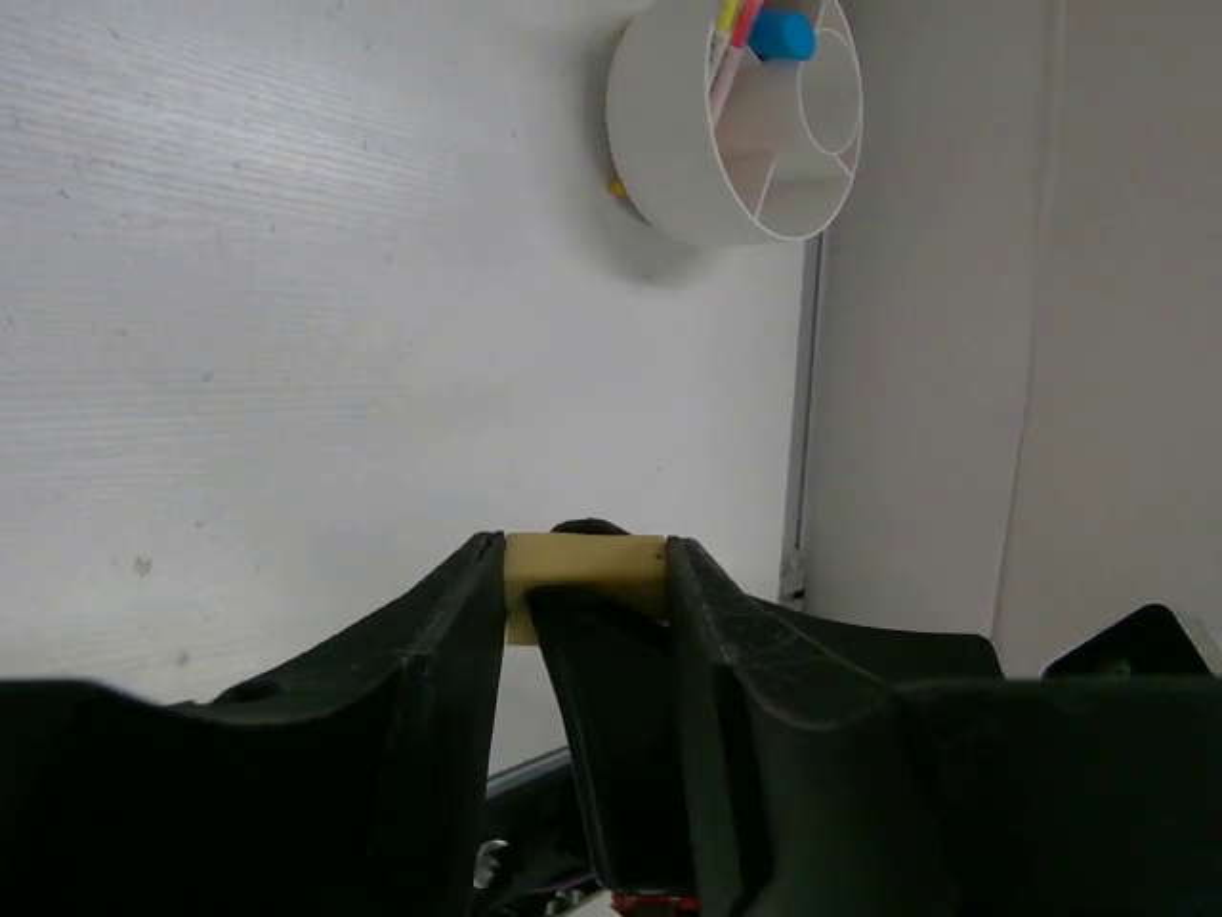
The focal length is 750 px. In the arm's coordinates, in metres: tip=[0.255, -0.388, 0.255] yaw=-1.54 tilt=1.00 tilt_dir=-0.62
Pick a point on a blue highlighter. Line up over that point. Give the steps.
Blue highlighter: at (783, 37)
Where the gripper would land: (587, 550)
Error right in the image ~ 0.233 m
Error up in the image ~ 0.191 m
Image right, in the arm's axes = (cos(yaw), sin(yaw)) = (cos(-1.54), sin(-1.54)) = (0.031, -1.000)
Image up, in the arm's axes = (-sin(yaw), cos(yaw)) = (1.000, 0.031)
Move = error right * image right + error up * image up = 0.233 * (0.031, -1.000) + 0.191 * (1.000, 0.031) = (0.198, -0.227) m
Target = tip + move = (0.255, -0.388) + (0.198, -0.227) = (0.453, -0.615) m
Distance to move = sqrt(0.198**2 + (-0.227)**2) = 0.301 m
Lined up before moving (within 0.02 m)? 0.301 >= 0.02, so no
